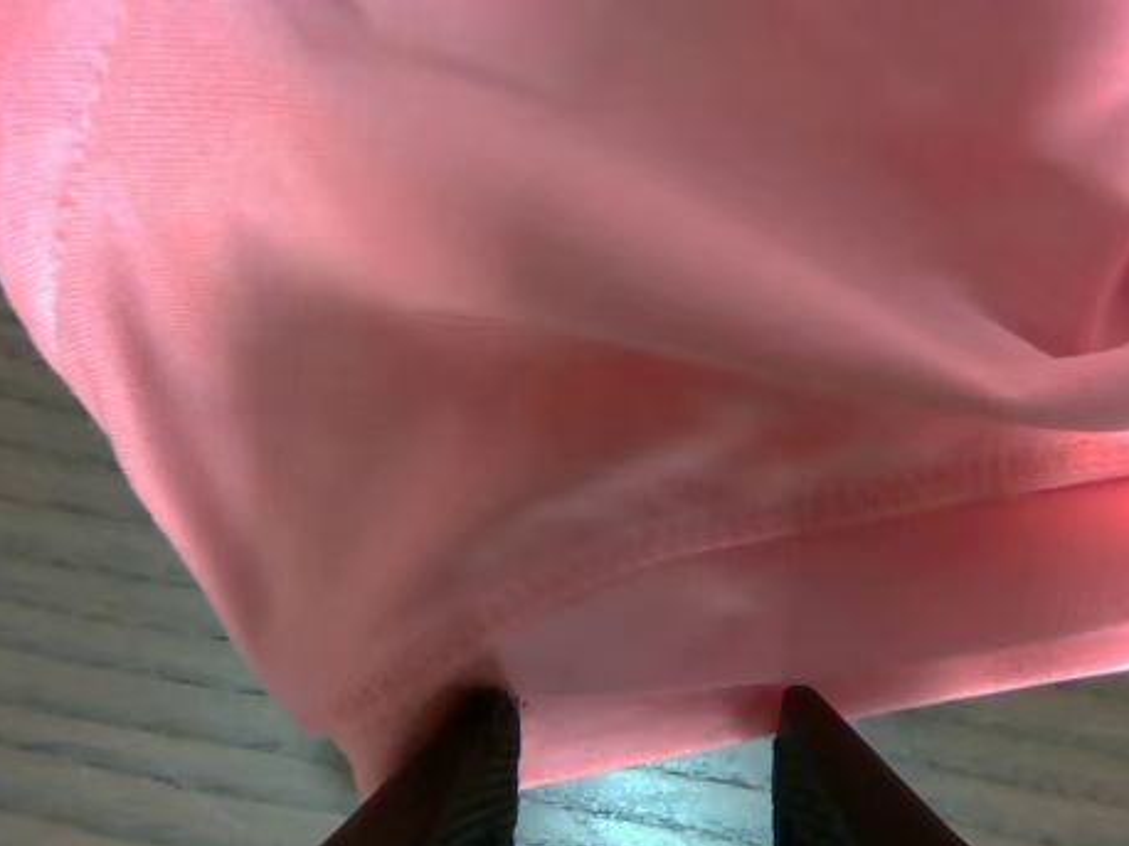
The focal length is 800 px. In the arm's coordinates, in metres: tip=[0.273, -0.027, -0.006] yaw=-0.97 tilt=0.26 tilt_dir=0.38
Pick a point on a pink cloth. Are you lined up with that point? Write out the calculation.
Pink cloth: at (676, 353)
Spot straight below the gripper: (622, 716)
Gap right in the image ≈ 0.005 m
Gap up in the image ≈ 0.045 m
Image right, in the arm's axes = (cos(yaw), sin(yaw)) = (cos(-0.97), sin(-0.97)) = (0.565, -0.825)
Image up, in the arm's axes = (-sin(yaw), cos(yaw)) = (0.825, 0.565)
Move = gap right × image right + gap up × image up = 0.005 × (0.565, -0.825) + 0.045 × (0.825, 0.565) = (0.040, 0.021) m
New position = tip + move = (0.273, -0.027) + (0.040, 0.021) = (0.313, -0.006) m
Length of the move = √(0.040² + 0.021²) = 0.045 m
Lined up (within 0.02 m)? 0.045 ≥ 0.02, so no
